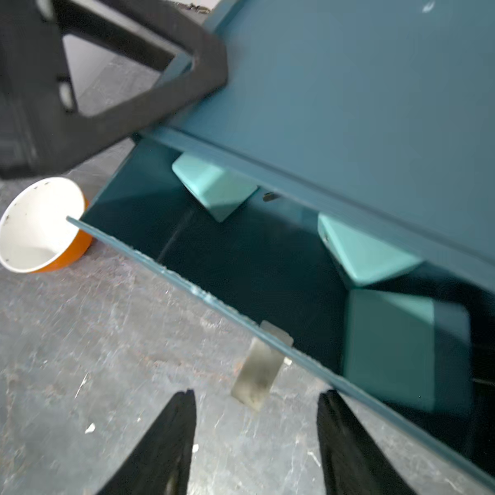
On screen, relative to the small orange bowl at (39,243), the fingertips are lower.
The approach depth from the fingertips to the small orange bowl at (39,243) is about 26.6 cm.
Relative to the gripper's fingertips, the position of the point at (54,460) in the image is lower.
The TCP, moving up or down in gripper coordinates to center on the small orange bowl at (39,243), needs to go 7.3 cm down.
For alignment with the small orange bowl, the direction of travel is left.
